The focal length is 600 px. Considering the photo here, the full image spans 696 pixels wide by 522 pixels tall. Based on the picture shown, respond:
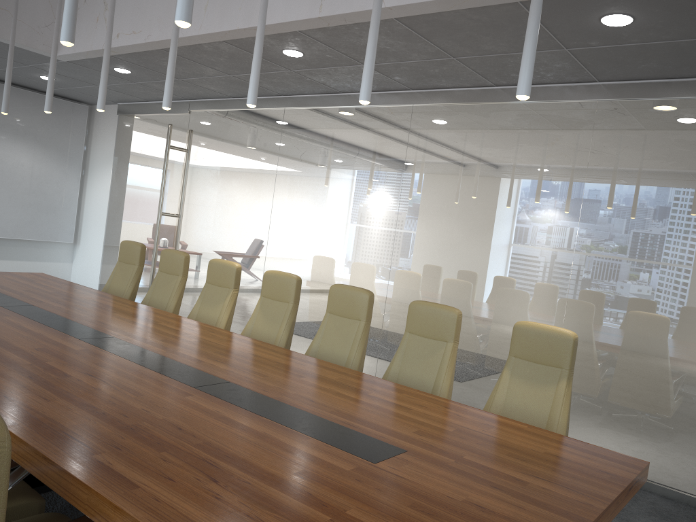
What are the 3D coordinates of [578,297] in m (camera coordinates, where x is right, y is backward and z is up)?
(2.13, -5.55, -0.34)

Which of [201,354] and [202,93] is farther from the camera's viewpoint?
[202,93]

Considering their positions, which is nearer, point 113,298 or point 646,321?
point 646,321

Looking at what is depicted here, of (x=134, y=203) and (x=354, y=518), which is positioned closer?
(x=354, y=518)

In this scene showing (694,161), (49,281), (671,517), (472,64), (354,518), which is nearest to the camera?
(354,518)

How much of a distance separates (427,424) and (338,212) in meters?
4.43

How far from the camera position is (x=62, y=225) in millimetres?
10700

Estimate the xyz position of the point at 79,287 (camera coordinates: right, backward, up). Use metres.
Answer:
(-2.78, -6.25, -0.28)

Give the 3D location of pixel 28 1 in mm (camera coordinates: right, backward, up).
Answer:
(-3709, -7006, 3022)

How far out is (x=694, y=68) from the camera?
479 centimetres

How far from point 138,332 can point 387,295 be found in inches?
122

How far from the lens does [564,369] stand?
12.9ft

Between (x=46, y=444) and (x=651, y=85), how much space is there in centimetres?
528

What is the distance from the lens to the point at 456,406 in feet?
11.9

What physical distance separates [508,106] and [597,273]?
1.89 m

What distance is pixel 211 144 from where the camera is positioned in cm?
884

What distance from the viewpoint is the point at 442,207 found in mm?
6467

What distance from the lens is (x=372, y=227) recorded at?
7014 mm

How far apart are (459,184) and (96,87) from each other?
6.02m

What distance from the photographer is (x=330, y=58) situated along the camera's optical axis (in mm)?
5892

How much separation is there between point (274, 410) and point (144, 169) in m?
7.74

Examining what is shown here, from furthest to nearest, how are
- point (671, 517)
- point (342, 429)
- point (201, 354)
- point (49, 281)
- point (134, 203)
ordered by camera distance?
point (134, 203), point (49, 281), point (671, 517), point (201, 354), point (342, 429)

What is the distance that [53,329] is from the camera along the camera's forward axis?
13.8 feet
